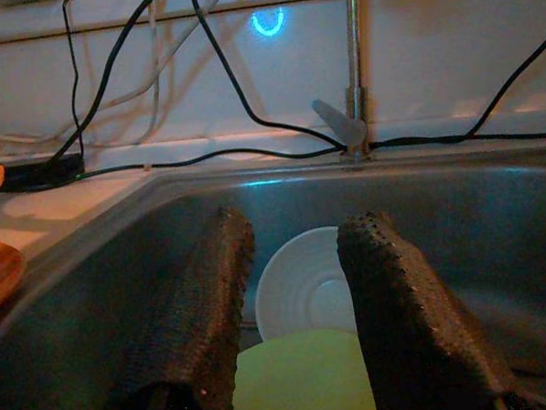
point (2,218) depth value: 403 mm
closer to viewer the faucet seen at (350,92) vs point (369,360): Point (369,360)
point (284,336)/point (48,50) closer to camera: Point (284,336)
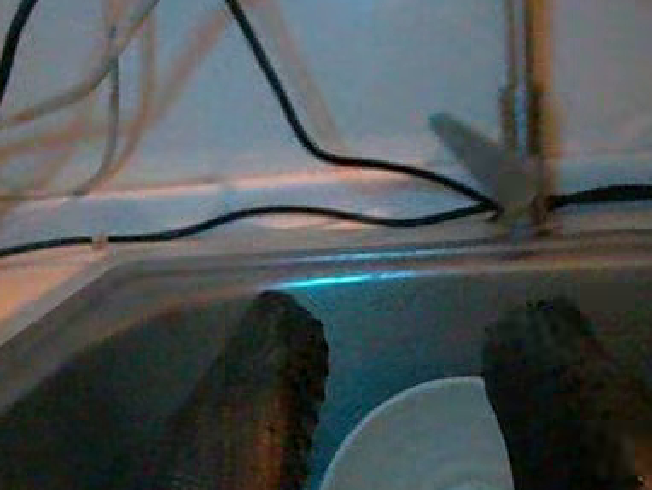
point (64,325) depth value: 378 mm
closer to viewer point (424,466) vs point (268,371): Point (268,371)
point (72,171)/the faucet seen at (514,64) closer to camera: The faucet seen at (514,64)
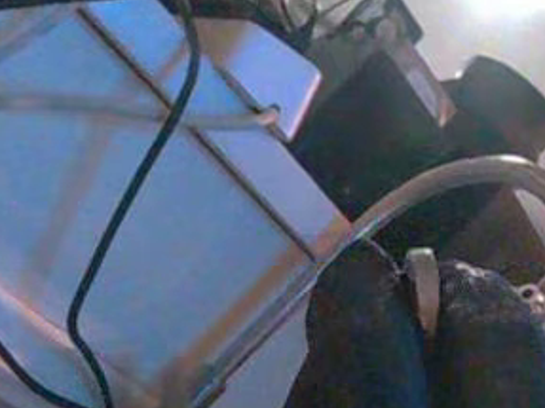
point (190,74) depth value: 445 mm
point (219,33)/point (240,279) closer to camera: Point (219,33)
